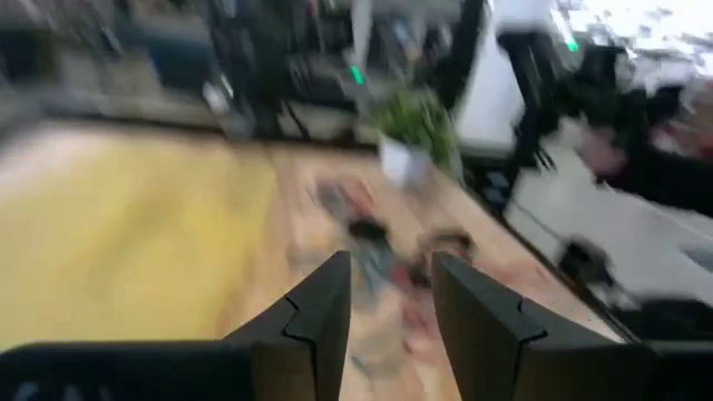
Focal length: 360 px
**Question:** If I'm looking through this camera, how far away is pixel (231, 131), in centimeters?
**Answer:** 49.8

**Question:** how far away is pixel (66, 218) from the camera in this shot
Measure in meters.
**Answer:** 0.294

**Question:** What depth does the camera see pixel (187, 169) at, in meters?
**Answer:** 0.394

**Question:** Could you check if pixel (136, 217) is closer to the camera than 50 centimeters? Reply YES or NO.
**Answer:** YES

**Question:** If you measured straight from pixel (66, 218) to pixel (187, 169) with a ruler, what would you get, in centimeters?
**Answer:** 12.4

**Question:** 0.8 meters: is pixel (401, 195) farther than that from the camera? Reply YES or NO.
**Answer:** NO

